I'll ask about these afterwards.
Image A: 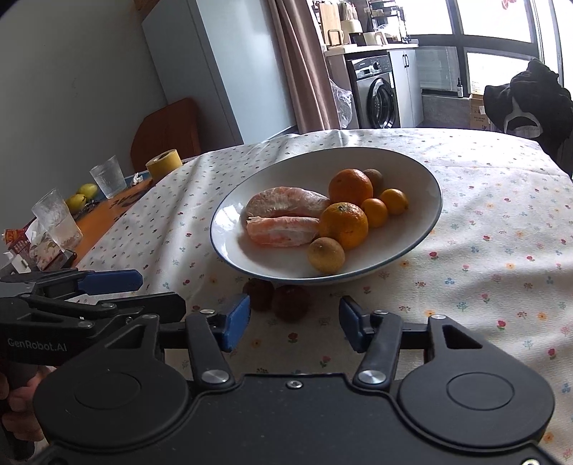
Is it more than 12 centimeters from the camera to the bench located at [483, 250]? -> Yes
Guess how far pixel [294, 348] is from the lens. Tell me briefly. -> Close to 16.2 centimeters.
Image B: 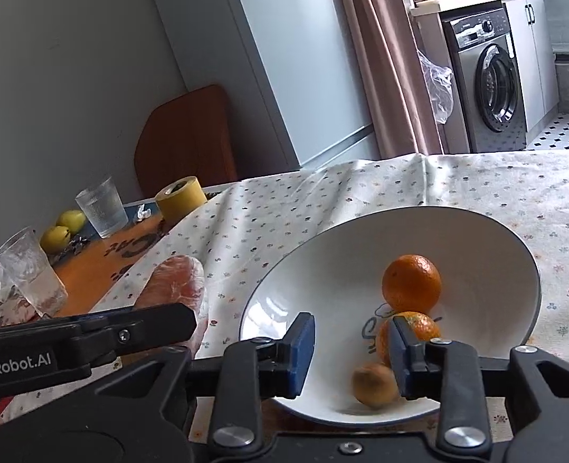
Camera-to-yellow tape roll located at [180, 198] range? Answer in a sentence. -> Its depth is about 61.0 centimeters.
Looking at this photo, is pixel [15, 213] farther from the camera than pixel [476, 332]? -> Yes
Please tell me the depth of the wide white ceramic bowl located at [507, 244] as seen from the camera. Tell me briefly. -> 24.2 centimeters.
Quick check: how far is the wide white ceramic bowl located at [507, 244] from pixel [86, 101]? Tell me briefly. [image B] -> 138.6 centimeters or so.
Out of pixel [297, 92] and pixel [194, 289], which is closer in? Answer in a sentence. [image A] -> Pixel [194, 289] is nearer.
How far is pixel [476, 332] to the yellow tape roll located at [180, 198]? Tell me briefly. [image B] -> About 49.5 centimeters apart.
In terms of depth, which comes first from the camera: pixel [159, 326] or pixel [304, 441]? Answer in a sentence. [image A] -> Pixel [304, 441] is closer.
